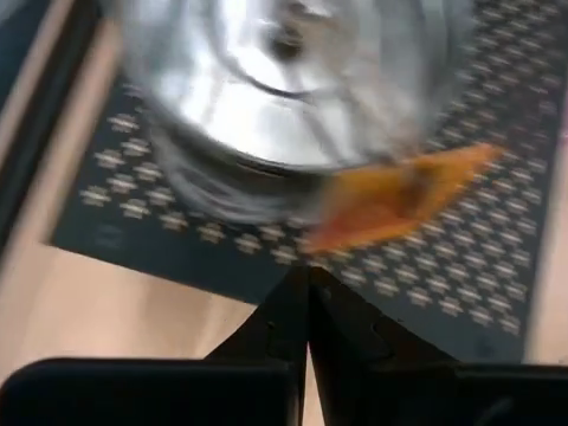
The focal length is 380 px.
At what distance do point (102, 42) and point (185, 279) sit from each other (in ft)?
0.76

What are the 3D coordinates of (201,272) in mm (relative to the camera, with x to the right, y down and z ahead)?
(-34, 24, 154)

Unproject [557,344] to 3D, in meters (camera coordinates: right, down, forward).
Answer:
(0.239, 0.115, 0.340)

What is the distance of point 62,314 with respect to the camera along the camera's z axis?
259 millimetres

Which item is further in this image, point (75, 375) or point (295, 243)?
point (295, 243)

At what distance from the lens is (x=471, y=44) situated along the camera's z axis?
199mm

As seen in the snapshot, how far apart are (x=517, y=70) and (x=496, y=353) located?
0.14 m

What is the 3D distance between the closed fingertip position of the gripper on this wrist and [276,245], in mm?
53

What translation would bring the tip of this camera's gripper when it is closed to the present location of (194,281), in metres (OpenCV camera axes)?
(-0.042, 0.007, 0.043)

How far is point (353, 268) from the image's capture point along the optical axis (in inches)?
6.60

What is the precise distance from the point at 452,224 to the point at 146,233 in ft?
0.45

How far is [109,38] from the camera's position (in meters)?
0.29

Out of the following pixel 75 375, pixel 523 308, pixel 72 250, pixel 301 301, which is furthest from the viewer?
pixel 523 308

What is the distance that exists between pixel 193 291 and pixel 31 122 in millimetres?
167

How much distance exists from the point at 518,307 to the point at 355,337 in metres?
0.15

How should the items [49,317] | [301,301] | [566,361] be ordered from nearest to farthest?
[301,301], [49,317], [566,361]

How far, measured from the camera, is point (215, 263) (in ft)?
0.51

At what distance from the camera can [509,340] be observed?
7.03 inches

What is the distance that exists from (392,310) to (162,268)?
0.327ft

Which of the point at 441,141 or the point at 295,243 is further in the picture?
the point at 441,141

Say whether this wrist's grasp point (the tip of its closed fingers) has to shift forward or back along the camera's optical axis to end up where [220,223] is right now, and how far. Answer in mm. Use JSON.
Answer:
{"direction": "forward", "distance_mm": 49}

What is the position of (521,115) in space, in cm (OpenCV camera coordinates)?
(12.0, -5.0, 19.9)

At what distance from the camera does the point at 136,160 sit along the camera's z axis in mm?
154

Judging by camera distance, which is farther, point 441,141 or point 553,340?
point 553,340

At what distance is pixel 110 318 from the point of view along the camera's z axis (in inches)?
10.47

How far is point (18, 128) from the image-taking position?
259 mm

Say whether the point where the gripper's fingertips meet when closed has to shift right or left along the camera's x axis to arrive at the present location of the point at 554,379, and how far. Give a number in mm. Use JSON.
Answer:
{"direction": "right", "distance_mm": 19}
